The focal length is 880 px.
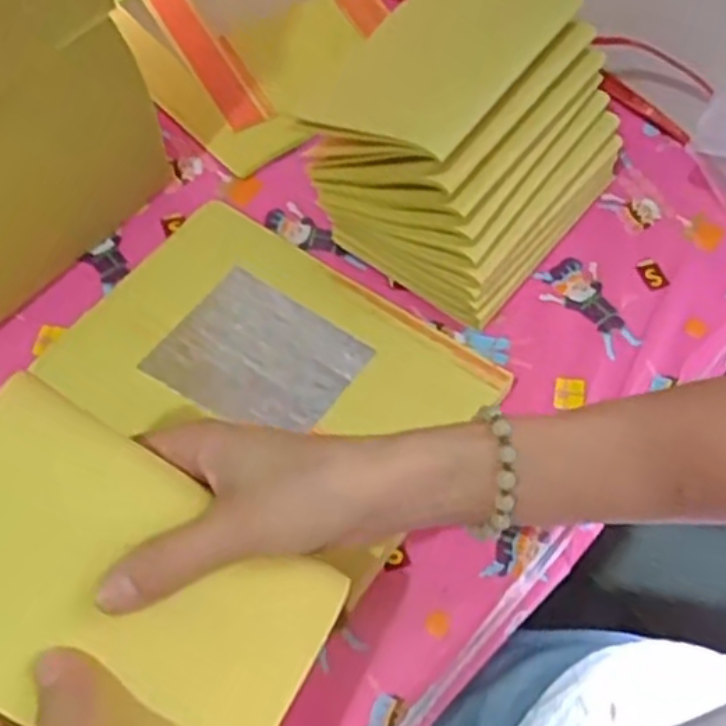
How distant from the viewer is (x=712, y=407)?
1.296 feet

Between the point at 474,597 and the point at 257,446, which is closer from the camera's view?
the point at 257,446

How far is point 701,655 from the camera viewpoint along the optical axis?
0.593m

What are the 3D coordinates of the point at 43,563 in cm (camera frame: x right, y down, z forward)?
(-12.1, 7.6, 34.5)

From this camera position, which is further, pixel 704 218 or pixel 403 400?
pixel 704 218

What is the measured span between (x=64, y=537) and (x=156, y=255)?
25.9 cm

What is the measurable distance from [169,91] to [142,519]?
389mm

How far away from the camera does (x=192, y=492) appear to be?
1.211 ft

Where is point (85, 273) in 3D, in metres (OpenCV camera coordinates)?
(-0.176, -0.057, 0.574)

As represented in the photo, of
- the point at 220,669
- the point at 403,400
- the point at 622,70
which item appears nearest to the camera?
the point at 220,669

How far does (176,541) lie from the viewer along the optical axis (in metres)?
0.339

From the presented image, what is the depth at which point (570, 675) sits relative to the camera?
0.593 metres

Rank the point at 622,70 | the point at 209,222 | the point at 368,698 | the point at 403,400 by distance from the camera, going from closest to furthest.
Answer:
the point at 368,698, the point at 403,400, the point at 209,222, the point at 622,70

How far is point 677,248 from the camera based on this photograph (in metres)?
0.565

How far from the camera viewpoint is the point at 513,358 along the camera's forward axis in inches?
20.94

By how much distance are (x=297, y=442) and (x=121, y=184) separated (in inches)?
11.45

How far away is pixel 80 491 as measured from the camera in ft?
1.158

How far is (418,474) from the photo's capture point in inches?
14.21

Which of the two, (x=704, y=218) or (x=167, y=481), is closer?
(x=167, y=481)

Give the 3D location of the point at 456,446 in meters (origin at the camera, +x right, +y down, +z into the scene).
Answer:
(0.039, 0.035, 0.368)

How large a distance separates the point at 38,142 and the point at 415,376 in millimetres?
250

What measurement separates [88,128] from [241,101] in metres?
0.142

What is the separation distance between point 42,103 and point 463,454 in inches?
12.04
